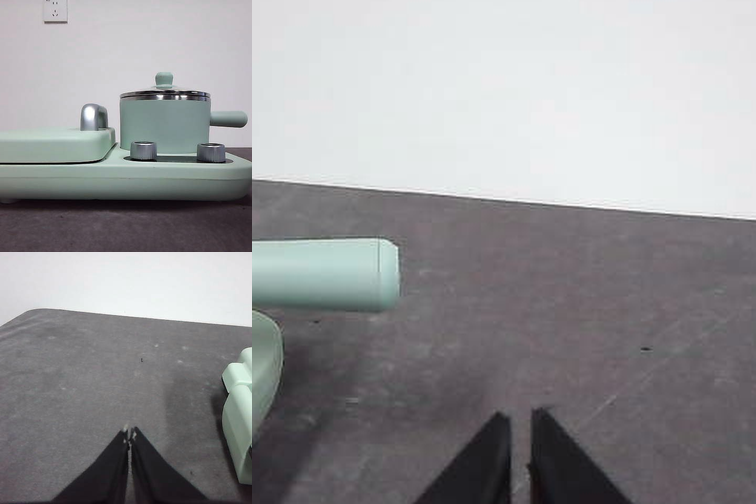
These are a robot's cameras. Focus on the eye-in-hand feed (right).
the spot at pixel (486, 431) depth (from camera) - 112 mm.
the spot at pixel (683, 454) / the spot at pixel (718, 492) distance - 31 mm.
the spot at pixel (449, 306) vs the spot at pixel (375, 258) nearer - The spot at pixel (375, 258).
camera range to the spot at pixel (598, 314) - 516 mm.
